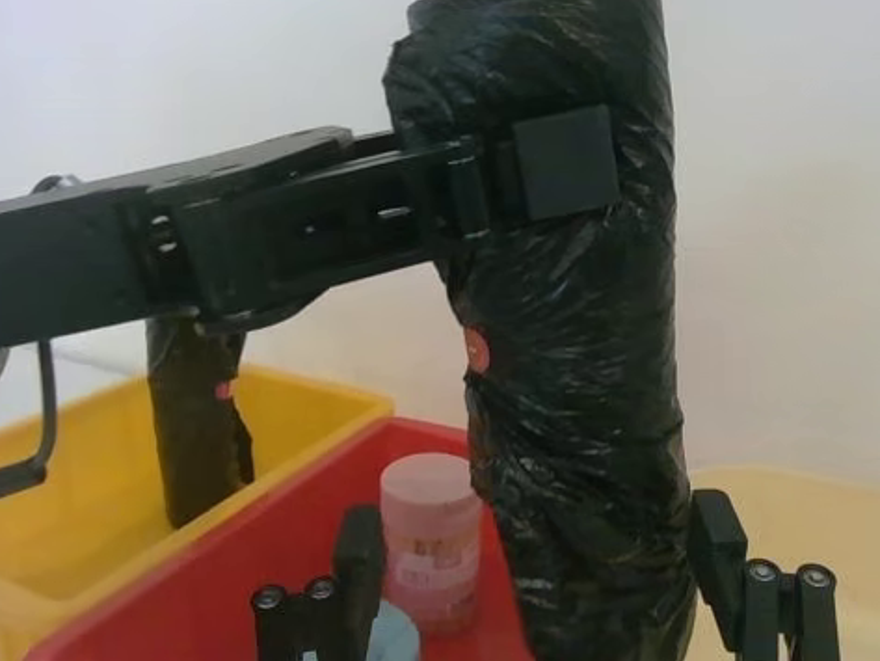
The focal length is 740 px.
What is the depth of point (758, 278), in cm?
43.3
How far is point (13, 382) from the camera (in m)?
0.631
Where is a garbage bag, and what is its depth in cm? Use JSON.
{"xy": [203, 442], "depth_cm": 42.4}
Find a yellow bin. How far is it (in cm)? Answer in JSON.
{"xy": [6, 544], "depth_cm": 41.6}
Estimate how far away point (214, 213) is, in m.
0.113
